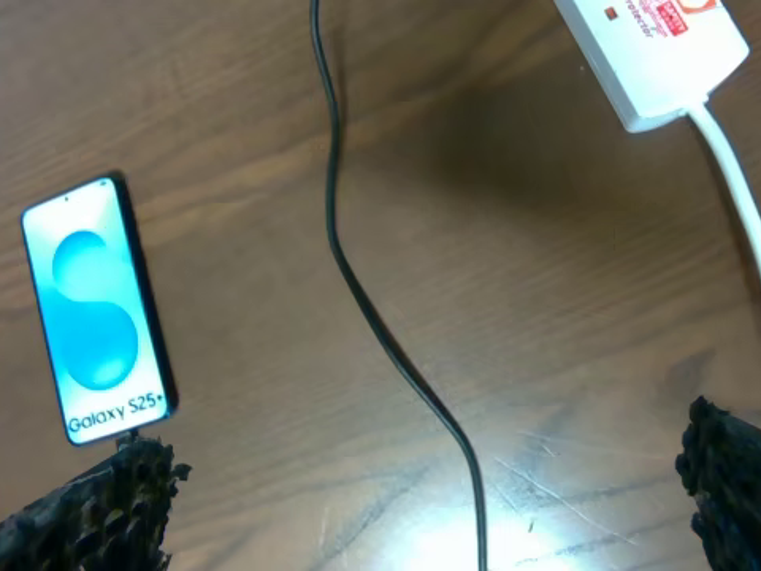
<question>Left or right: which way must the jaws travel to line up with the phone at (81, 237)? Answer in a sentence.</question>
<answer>In this image, the phone at (81, 237) sits on the gripper's left.</answer>
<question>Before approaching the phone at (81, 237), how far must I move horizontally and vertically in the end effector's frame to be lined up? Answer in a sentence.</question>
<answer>The alignment correction needed for the phone at (81, 237) in the tool frame is 0.205 m left and 0.036 m down.</answer>
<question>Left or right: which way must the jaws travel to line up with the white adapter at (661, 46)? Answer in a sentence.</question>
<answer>In this image, the white adapter at (661, 46) sits on the gripper's right.</answer>
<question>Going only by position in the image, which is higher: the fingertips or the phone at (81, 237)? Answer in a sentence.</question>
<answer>The phone at (81, 237) is higher in the image.</answer>
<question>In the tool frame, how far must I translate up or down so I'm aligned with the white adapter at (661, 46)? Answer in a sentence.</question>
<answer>In the gripper's own frame, the vertical correction needed to align with the white adapter at (661, 46) is 0.073 m up.</answer>
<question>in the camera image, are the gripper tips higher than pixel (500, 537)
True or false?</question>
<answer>True.</answer>
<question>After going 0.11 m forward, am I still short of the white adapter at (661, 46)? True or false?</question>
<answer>True</answer>
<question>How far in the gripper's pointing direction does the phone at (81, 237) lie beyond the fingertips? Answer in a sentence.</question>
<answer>In the pointing direction, the distance still to close between the jaws and the phone at (81, 237) is 0.230 m.</answer>
